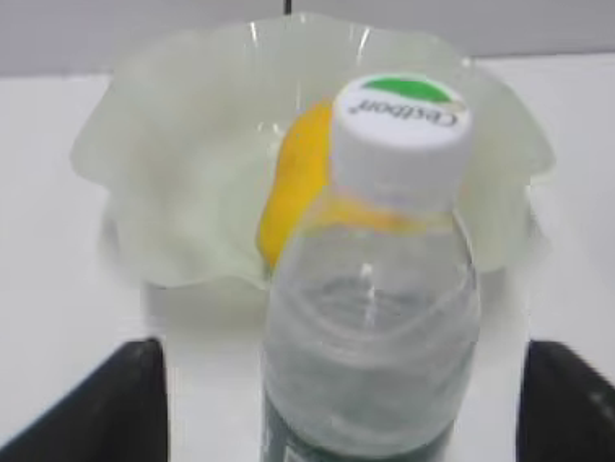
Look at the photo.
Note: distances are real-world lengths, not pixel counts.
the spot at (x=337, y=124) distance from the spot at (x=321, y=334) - 55 millimetres
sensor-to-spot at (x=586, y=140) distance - 447 millimetres
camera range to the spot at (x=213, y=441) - 307 millimetres
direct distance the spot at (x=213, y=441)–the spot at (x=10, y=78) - 278 millimetres
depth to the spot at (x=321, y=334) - 201 millimetres
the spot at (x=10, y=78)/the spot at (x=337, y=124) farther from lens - The spot at (x=10, y=78)
